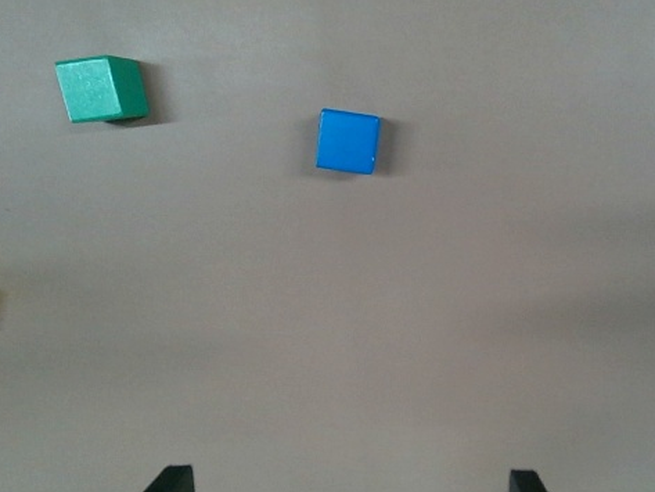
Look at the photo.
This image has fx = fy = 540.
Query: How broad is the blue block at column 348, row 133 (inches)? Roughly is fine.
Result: The width across the blue block at column 348, row 133 works out to 2in.
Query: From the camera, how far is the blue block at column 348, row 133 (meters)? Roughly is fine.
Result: The blue block at column 348, row 133 lies at roughly 0.46m from the camera.
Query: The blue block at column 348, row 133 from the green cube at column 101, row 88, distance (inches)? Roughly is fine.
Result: Measured point to point, the blue block at column 348, row 133 and the green cube at column 101, row 88 are 8in apart.
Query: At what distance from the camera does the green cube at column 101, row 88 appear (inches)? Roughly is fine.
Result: The camera sees the green cube at column 101, row 88 at a depth of 18in.
